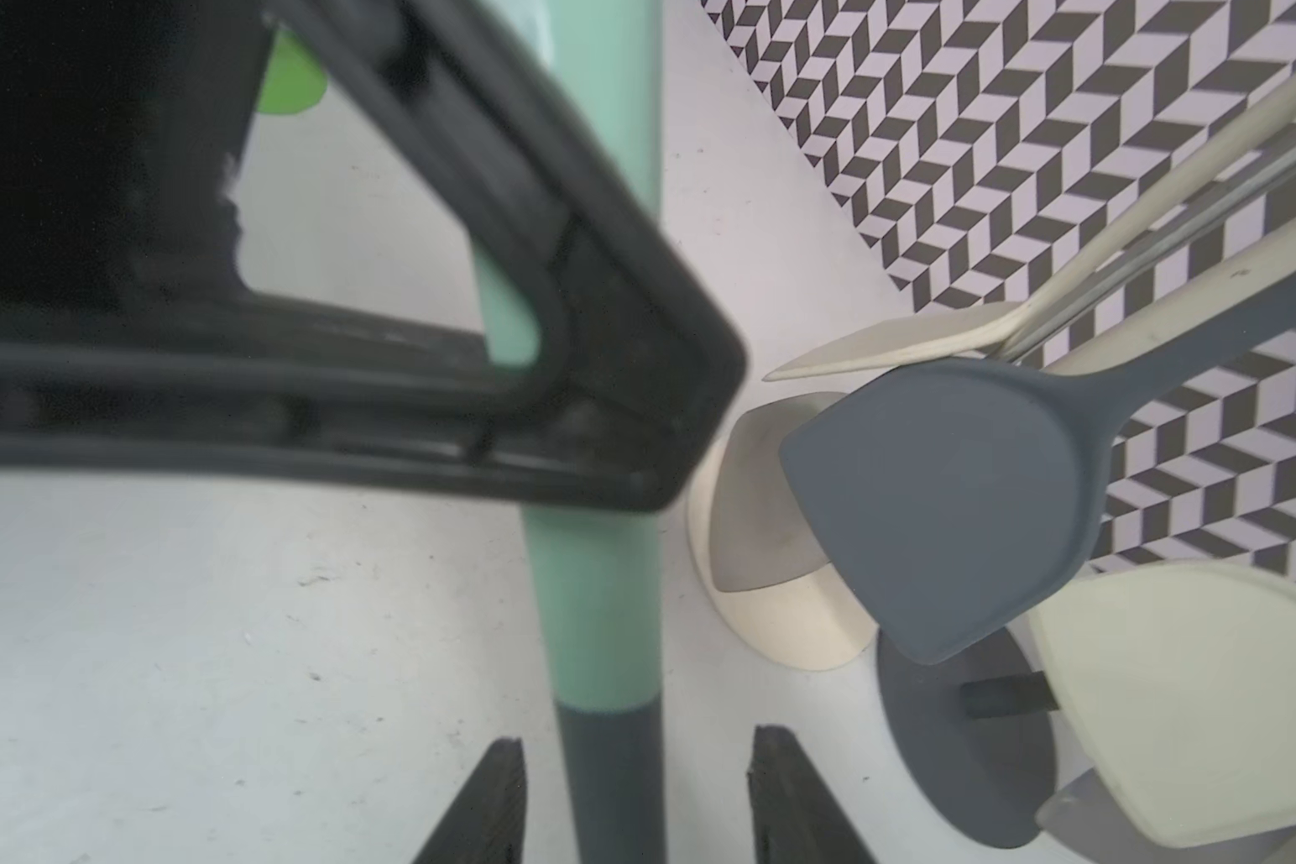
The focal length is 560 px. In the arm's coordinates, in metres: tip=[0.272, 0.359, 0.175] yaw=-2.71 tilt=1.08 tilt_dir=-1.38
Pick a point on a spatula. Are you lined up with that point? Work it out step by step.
Spatula: pixel (945, 474)
Spot straight below the gripper: (436, 788)
Offset right in the picture ≈ 0.128 m
Offset up in the picture ≈ 0.083 m
Picture right, in the arm's axes = (cos(yaw), sin(yaw)) = (cos(-2.71), sin(-2.71)) = (-0.908, -0.418)
Picture up, in the arm's axes = (-sin(yaw), cos(yaw)) = (0.418, -0.908)
Move = offset right × picture right + offset up × picture up = 0.128 × (-0.908, -0.418) + 0.083 × (0.418, -0.908) = (-0.082, -0.129) m
Target = tip + move = (0.272, 0.359) + (-0.082, -0.129) = (0.190, 0.230) m
Length of the move = √((-0.082)² + (-0.129)²) = 0.153 m
Lined up (within 0.02 m)? 0.153 ≥ 0.02, so no
